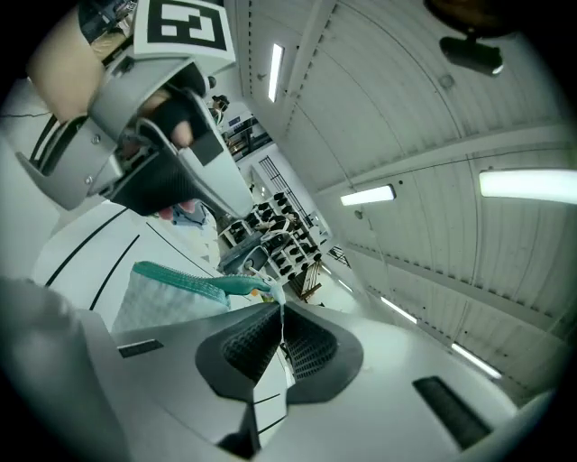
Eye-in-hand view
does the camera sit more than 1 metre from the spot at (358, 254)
Yep.
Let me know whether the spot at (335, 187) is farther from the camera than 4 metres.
Nope.
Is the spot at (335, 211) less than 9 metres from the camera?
Yep.
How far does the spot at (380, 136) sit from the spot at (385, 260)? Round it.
2.5 metres.
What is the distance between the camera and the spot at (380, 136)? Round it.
1.3 metres.
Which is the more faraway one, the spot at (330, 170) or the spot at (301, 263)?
The spot at (301, 263).
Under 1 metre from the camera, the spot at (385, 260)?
Nope.
